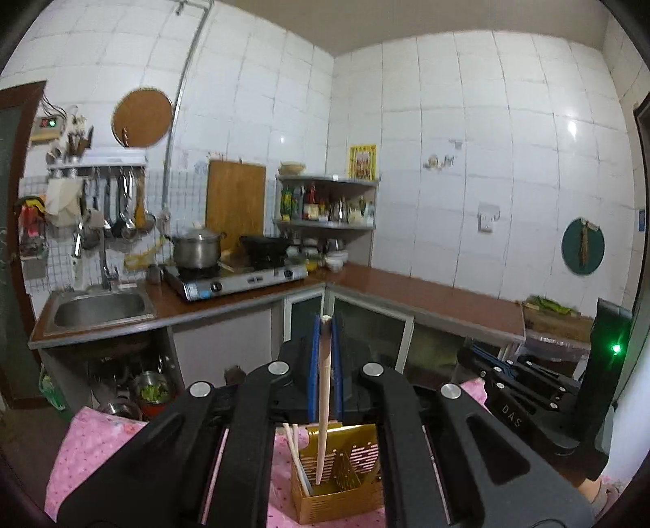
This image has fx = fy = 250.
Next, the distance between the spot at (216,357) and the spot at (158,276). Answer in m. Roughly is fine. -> 0.52
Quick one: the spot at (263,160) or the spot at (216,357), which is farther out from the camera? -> spot at (263,160)
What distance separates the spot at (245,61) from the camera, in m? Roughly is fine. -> 1.28
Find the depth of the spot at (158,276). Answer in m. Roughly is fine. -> 1.10
